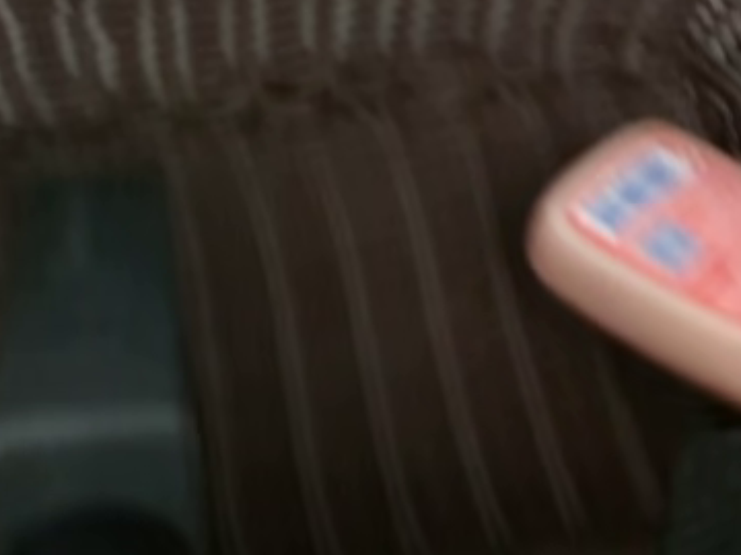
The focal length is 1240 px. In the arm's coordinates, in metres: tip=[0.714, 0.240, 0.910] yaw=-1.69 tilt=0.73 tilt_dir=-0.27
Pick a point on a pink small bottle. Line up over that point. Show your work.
Pink small bottle: at (676, 247)
Spot straight below the gripper: (181, 526)
Gap right in the picture ≈ 0.120 m
Gap up in the picture ≈ 0.065 m
Picture right, in the arm's axes = (cos(yaw), sin(yaw)) = (cos(-1.69), sin(-1.69)) = (-0.119, -0.993)
Picture up, in the arm's axes = (-sin(yaw), cos(yaw)) = (0.993, -0.119)
Move = gap right * picture right + gap up * picture up = 0.120 * (-0.119, -0.993) + 0.065 * (0.993, -0.119) = (0.050, -0.127) m
New position = tip + move = (0.714, 0.240) + (0.050, -0.127) = (0.764, 0.113) m
Length of the move = sqrt(0.050^2 + (-0.127)^2) = 0.136 m
Lined up to begin with (within 0.02 m)? 0.136 >= 0.02, so no
